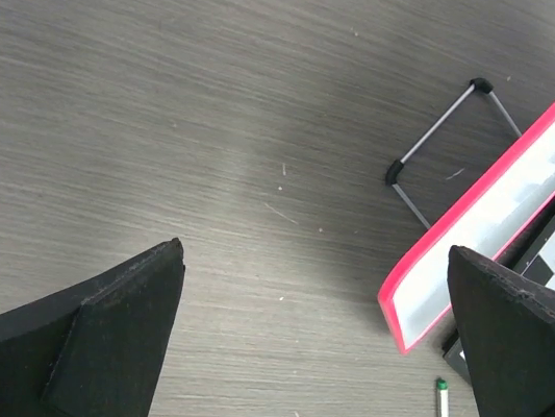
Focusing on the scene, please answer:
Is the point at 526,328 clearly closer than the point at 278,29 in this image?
Yes

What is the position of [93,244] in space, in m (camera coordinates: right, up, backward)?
(-0.146, -0.029, -0.377)

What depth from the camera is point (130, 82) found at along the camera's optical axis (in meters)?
0.370

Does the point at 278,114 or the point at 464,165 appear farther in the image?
the point at 464,165

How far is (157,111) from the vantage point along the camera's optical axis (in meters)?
0.378

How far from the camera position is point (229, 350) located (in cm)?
41.5

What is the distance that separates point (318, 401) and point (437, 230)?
0.303m

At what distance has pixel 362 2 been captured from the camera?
41.3cm

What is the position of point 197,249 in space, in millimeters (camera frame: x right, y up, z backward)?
(-68, -35, -398)

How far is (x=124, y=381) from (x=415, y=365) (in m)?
0.422

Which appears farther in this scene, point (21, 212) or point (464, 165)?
point (464, 165)

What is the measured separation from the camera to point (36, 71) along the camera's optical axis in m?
0.353

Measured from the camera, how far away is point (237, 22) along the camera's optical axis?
15.19 inches

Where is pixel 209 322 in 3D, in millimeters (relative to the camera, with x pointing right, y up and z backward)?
(-58, -100, -407)

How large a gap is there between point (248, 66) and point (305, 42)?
0.191 feet

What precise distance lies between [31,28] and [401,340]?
0.370 m

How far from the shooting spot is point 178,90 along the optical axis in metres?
0.380

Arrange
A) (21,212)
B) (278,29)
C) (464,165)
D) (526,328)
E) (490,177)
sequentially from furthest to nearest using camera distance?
(464,165) > (278,29) > (21,212) > (490,177) > (526,328)

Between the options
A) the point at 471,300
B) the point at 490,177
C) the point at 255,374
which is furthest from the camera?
the point at 255,374

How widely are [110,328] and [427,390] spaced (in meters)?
0.455

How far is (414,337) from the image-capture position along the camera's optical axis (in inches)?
15.73

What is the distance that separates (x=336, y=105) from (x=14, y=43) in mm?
261

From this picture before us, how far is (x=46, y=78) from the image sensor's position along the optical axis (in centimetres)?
35.5
